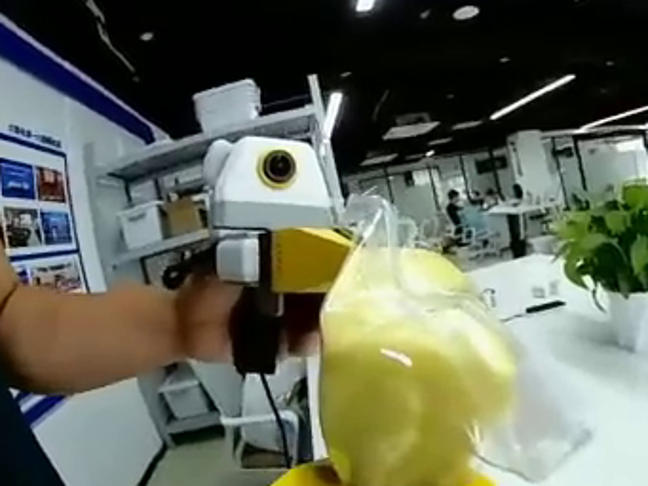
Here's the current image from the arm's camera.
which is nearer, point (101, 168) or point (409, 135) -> Point (101, 168)
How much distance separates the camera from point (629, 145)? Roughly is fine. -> 4.3 m
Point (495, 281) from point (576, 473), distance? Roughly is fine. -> 1.1 m
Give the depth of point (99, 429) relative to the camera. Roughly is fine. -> 1.7 m
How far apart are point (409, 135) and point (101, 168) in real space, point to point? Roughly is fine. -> 4.1 m
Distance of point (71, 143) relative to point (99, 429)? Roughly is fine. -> 1.6 m
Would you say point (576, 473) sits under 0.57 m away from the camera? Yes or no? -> Yes
